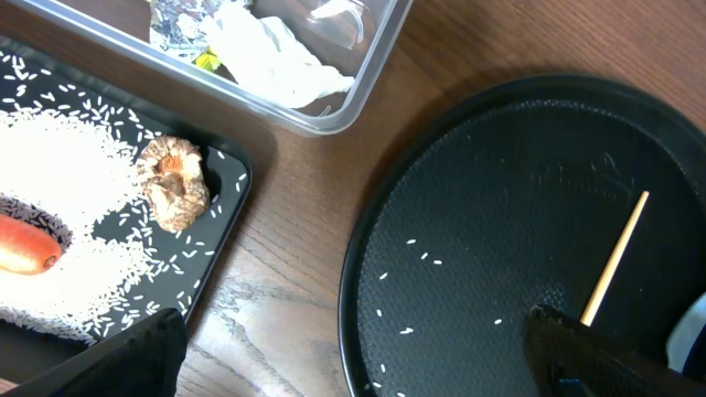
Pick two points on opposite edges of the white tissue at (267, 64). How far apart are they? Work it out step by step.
Physical size ≈ 5.1 cm
Edges: (247, 90), (292, 34)
Apparent size = √((292 - 247)² + (90 - 34)²) = 72 px
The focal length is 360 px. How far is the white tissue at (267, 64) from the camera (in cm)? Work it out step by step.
Distance = focal length · physical size / apparent size = 360 · 5.1 / 72 = 25.5 cm
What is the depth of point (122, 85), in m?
0.26
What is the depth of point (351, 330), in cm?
27.1
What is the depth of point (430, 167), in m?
0.28
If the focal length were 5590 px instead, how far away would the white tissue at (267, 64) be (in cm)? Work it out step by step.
Distance = focal length · physical size / apparent size = 5590 · 5.1 / 72 = 396.0 cm
